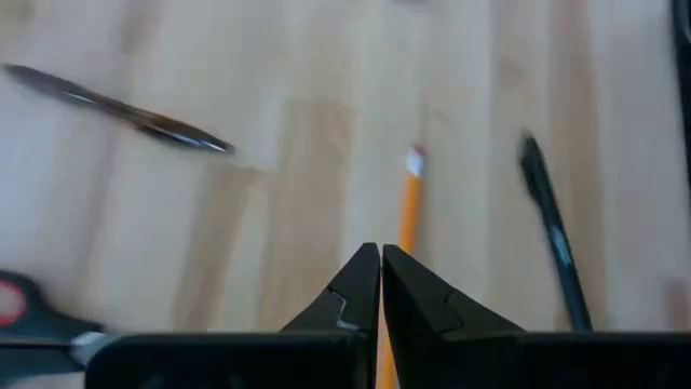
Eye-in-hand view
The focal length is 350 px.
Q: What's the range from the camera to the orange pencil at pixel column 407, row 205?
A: Its depth is about 21.5 centimeters.
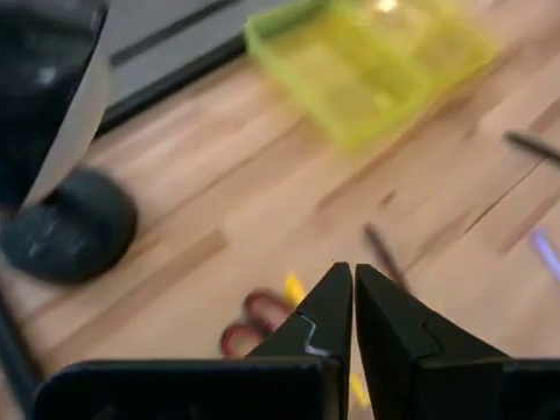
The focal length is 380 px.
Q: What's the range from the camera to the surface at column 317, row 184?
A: Its depth is about 42.3 centimeters.
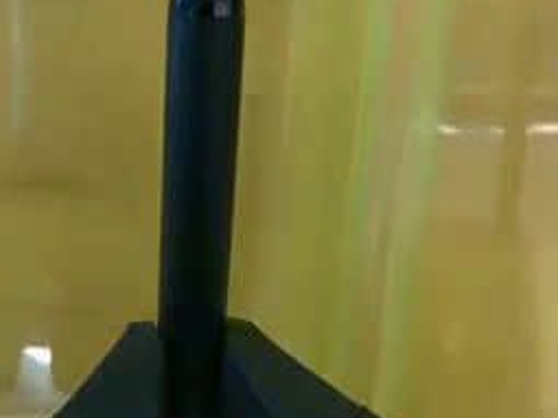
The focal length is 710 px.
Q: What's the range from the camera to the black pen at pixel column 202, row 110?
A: Its depth is about 8.9 centimeters.
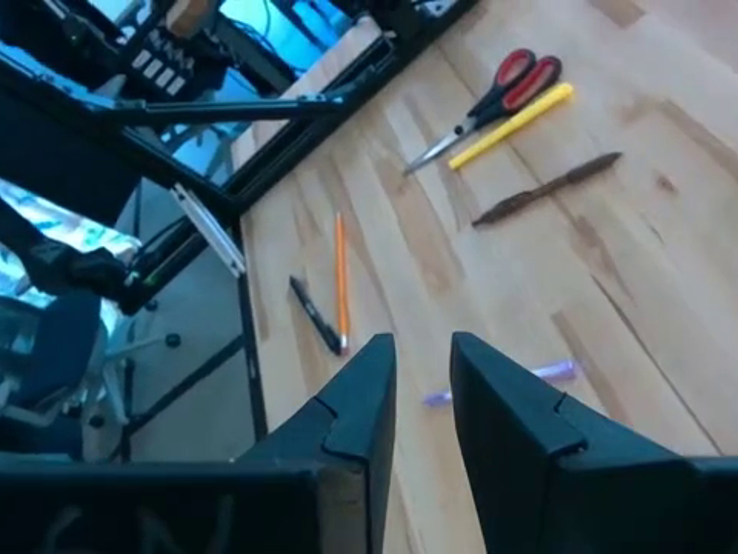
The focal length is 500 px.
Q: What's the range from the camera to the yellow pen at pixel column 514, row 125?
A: Its depth is about 48.5 centimeters.
